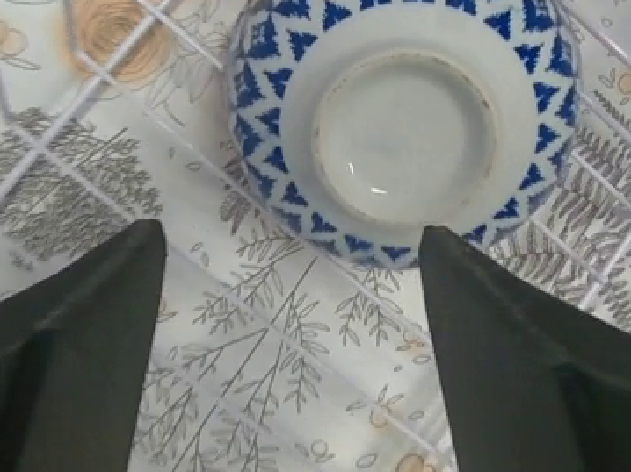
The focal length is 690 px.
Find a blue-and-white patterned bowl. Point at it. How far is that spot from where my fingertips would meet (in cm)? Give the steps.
Where the fingertips would meet: at (290, 239), depth ≈ 14.9 cm
Blue-and-white patterned bowl: at (403, 71), depth ≈ 17.7 cm
Ahead = object depth - fingertip depth = 17.7 - 14.9 = 2.8 cm
Right of the fingertips ≈ 2.9 cm
Down from the fingertips ≈ -4.0 cm
Total distance = sqrt(ahead^2 + right^2 + down^2) = sqrt(2.8^2 + 2.9^2 + (-4.0)^2) = 5.7 cm
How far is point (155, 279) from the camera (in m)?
0.15
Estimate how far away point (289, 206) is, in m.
0.20
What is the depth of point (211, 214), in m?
0.26
